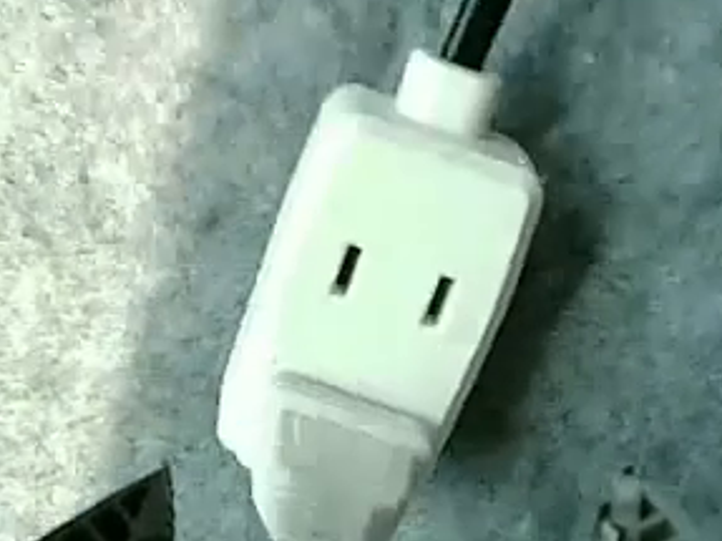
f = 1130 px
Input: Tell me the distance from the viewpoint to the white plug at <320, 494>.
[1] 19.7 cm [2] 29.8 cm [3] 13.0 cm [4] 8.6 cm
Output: [3] 13.0 cm
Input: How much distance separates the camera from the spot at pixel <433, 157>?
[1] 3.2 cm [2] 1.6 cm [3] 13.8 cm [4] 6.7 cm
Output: [3] 13.8 cm
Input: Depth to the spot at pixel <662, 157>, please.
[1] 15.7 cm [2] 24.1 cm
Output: [1] 15.7 cm
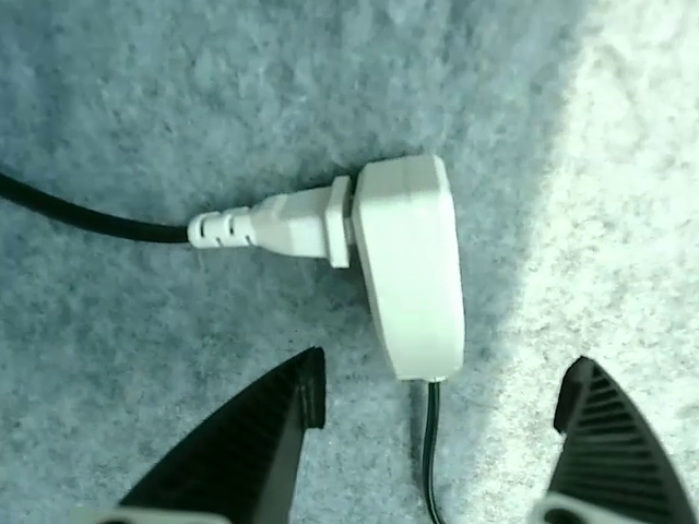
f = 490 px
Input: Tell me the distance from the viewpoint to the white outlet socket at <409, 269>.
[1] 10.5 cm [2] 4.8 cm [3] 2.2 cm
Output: [1] 10.5 cm
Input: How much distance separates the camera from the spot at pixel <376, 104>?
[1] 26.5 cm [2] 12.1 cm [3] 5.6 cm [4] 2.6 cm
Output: [2] 12.1 cm
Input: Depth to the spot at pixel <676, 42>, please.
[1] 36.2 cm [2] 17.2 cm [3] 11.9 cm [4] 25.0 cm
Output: [3] 11.9 cm
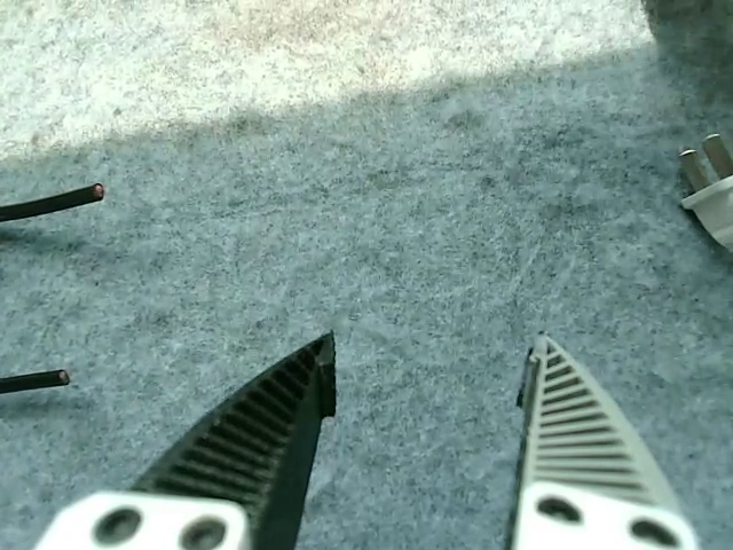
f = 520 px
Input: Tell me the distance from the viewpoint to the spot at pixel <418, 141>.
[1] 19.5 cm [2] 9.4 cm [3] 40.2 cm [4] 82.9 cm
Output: [1] 19.5 cm
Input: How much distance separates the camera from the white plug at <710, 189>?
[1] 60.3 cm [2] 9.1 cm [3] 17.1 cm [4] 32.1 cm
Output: [3] 17.1 cm
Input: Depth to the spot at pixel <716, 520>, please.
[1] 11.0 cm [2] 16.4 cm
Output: [2] 16.4 cm
